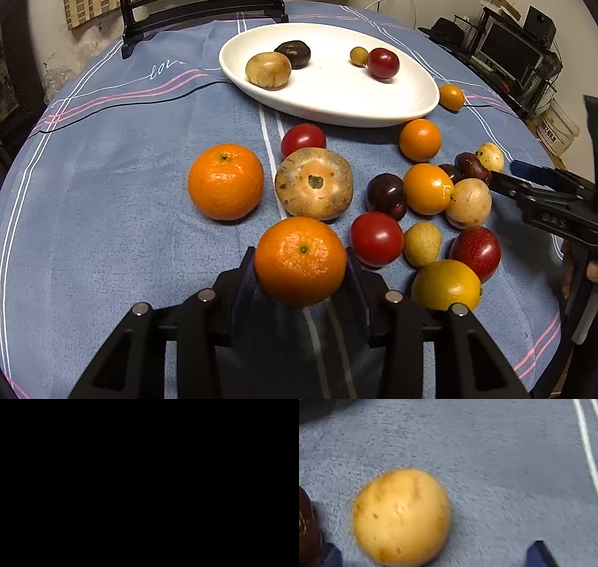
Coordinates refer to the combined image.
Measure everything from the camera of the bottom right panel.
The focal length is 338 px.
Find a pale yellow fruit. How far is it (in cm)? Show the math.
Pixel: (401, 519)
Edge pixels: (351, 519), (451, 519)
Size in the image = 451 - 351 = 100 px
Actual size: about 3.7 cm
Distance = focal length * actual size / size in the image = 338 * 3.7 / 100 = 12.5 cm
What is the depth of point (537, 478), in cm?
16.0
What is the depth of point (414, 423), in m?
0.179
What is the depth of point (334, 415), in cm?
18.2
